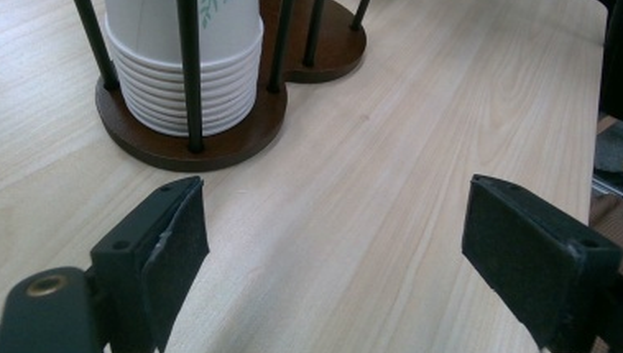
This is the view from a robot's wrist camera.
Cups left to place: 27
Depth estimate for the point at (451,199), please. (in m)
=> around 0.211 m
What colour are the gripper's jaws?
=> Black
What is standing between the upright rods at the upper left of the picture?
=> It is a stack of nested cups.
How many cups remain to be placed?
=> There are 27 cups left to place.
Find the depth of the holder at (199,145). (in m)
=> around 0.176 m
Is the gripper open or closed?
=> The gripper is open.
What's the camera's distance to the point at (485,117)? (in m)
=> around 0.263 m
